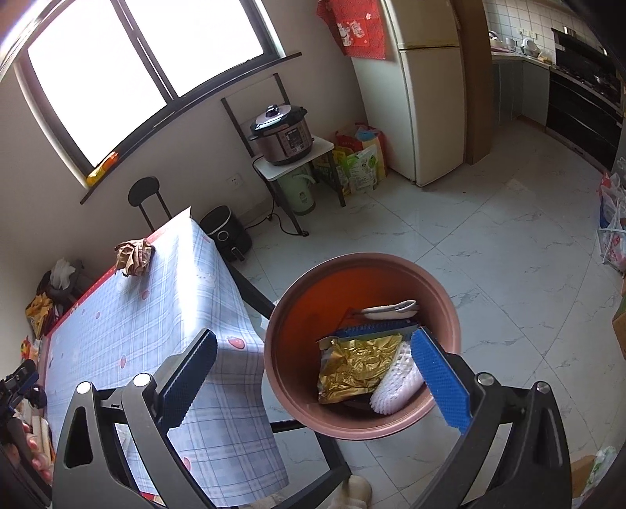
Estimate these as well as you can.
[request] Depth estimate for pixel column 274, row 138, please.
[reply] 1018 mm
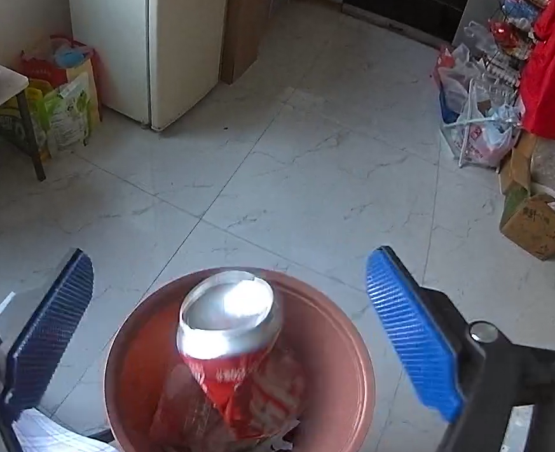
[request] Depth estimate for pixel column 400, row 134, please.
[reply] 1845 mm
